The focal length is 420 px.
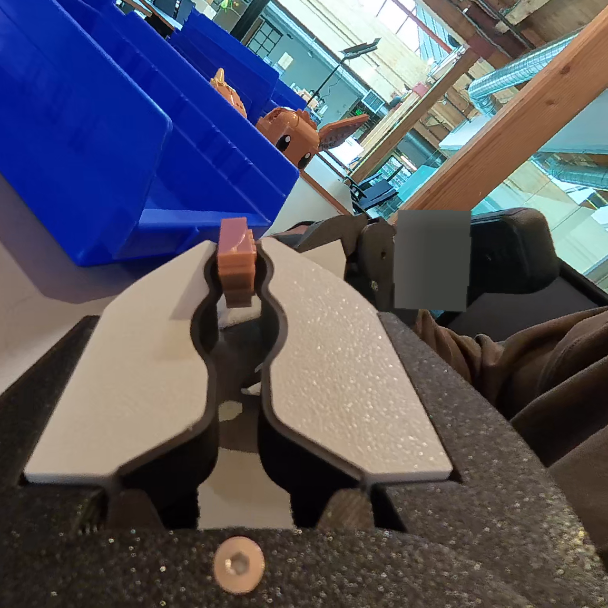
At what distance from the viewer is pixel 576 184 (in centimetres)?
488.4

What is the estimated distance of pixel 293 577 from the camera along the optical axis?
0.168ft

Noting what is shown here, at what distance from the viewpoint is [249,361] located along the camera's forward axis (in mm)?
286

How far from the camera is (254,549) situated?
0.05m

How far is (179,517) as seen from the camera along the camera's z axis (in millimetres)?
169

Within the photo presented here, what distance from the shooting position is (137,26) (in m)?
0.39

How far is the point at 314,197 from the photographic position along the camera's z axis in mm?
1479

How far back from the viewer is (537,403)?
0.38m

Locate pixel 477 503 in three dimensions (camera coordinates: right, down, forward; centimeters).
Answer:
(2.3, 2.8, 6.6)

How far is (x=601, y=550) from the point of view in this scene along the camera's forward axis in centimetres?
26.3

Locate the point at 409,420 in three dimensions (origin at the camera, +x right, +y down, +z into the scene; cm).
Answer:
(1.6, 1.9, 7.6)
